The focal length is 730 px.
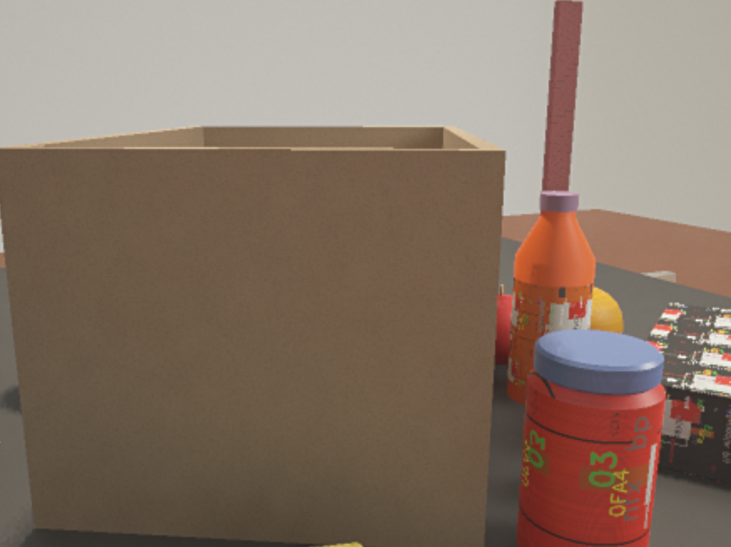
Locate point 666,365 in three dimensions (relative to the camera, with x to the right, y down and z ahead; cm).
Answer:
(21.5, 6.6, 53.6)

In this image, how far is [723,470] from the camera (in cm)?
49.1

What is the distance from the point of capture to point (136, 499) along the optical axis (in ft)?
1.351

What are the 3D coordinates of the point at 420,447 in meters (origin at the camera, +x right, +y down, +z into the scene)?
(0.029, 0.094, 0.395)

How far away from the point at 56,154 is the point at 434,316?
211 millimetres

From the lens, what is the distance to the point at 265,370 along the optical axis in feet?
1.280

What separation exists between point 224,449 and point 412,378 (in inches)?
4.39

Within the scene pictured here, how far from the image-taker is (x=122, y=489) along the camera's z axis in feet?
1.348

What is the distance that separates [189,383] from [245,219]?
96 millimetres

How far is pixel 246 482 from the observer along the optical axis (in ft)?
1.331

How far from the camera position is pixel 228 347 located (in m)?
0.388

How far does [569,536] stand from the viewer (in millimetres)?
372

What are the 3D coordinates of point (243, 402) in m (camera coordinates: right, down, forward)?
(-0.067, 0.070, 0.395)

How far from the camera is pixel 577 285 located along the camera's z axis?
583mm

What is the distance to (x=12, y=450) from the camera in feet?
1.685
